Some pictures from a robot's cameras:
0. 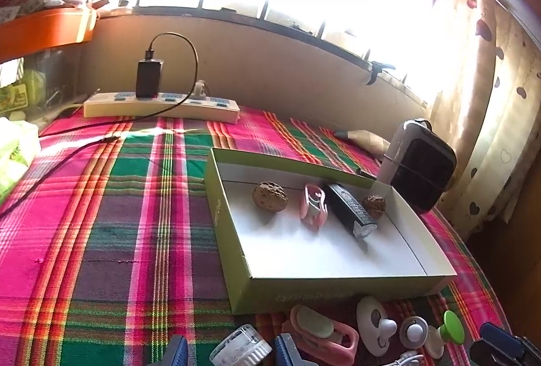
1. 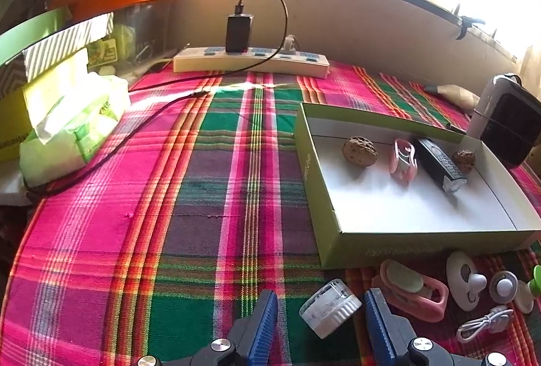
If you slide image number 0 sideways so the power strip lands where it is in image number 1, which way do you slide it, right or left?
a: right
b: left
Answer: a
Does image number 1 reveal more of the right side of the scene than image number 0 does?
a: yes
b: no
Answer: b
